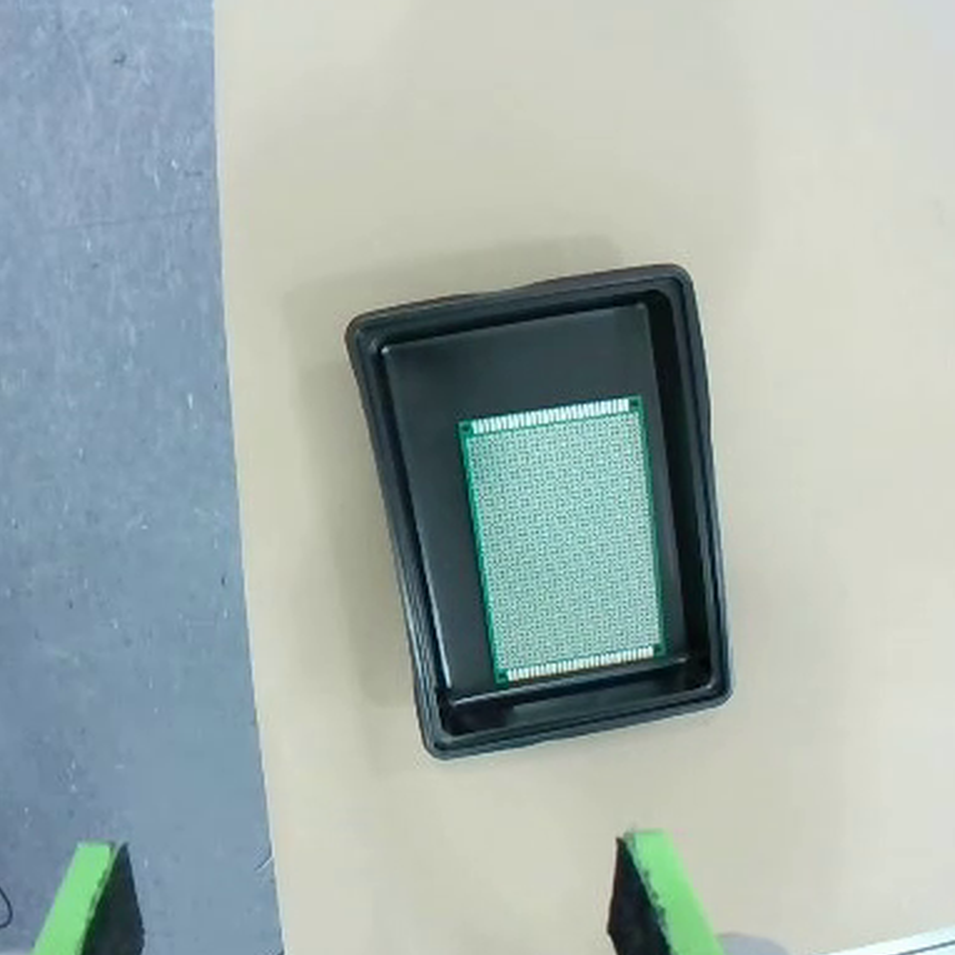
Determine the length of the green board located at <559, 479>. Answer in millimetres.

It comes to about 119 mm.

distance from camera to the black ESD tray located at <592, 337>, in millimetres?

The camera is 358 mm from the black ESD tray located at <592, 337>.

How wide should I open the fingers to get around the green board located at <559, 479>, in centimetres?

8 cm wide.

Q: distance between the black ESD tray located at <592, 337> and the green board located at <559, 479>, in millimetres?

My estimate is 63 mm.

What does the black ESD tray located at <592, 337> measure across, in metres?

I'd put it at 0.13 m.

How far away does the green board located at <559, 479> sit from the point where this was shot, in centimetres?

It's roughly 38 cm from the lens.

